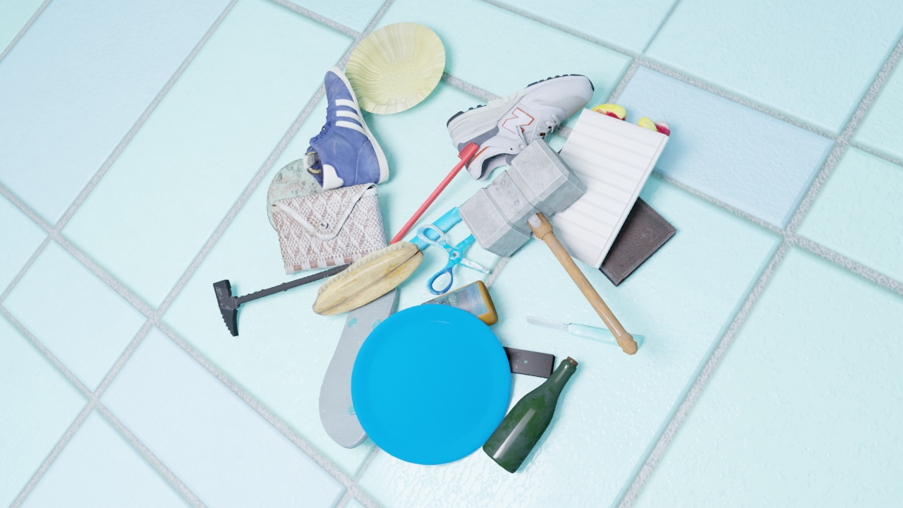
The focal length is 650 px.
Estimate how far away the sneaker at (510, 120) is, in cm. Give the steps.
Edge pixels: (457, 149), (588, 78)
Physical size parallel to the image plane ≈ 23.3 cm
Apparent size = √((588 - 457)² + (149 - 78)²) = 149 px
Distance = focal length × physical size / apparent size = 650 × 23.3 / 149 = 101.6 cm
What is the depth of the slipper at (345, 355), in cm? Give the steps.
Edge pixels: (390, 291), (354, 448)
Physical size parallel to the image plane ≈ 24.5 cm
Apparent size = √((390 - 354)² + (448 - 291)²) = 161 px
Distance = focal length × physical size / apparent size = 650 × 24.5 / 161 = 98.9 cm
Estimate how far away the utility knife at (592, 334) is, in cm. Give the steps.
Edge pixels: (526, 320), (642, 342)
Physical size parallel to the image plane ≈ 16.7 cm
Apparent size = √((642 - 526)² + (342 - 320)²) = 118 px
Distance = focal length × physical size / apparent size = 650 × 16.7 / 118 = 92.0 cm
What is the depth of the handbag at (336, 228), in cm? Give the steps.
Edge pixels: (278, 237), (381, 217)
Physical size parallel to the image plane ≈ 17.0 cm
Apparent size = √((381 - 278)² + (237 - 217)²) = 105 px
Distance = focal length × physical size / apparent size = 650 × 17.0 / 105 = 105.2 cm
